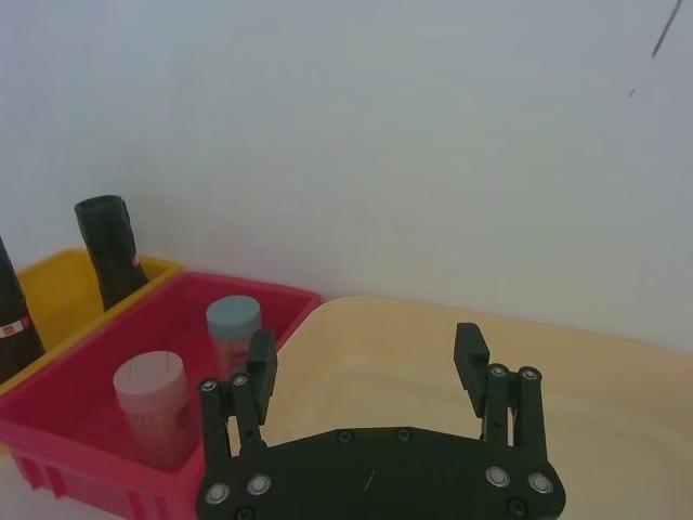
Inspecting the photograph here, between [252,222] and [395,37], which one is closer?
[395,37]

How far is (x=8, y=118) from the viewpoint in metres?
0.516

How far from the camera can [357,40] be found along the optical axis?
0.344 meters

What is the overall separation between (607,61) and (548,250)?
14.9 centimetres

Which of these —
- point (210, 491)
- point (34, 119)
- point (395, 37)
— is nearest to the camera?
point (210, 491)

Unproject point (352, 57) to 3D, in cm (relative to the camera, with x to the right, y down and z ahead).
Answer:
(0.3, -16.8, 35.2)

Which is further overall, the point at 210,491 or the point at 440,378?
the point at 440,378

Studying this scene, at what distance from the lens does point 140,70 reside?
0.435 meters

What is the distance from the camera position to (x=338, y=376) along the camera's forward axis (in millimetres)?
428

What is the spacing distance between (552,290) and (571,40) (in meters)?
0.201

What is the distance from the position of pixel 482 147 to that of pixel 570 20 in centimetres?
10.2

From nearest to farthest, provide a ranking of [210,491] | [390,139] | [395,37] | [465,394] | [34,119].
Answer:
[210,491]
[395,37]
[390,139]
[465,394]
[34,119]

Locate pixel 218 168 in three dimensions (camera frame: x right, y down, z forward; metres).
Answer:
(-0.138, -0.096, 0.447)

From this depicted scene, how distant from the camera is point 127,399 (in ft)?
0.991

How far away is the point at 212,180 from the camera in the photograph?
1.492ft

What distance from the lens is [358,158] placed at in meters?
0.391

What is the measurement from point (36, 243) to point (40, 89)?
0.223 meters

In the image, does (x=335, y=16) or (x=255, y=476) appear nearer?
(x=255, y=476)

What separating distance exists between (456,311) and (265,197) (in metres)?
0.223

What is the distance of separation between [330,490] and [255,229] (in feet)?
1.258

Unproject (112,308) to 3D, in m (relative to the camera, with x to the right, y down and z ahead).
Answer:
(-0.236, 0.048, 0.421)

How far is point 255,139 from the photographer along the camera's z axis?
421 mm

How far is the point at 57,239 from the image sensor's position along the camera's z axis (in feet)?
1.894
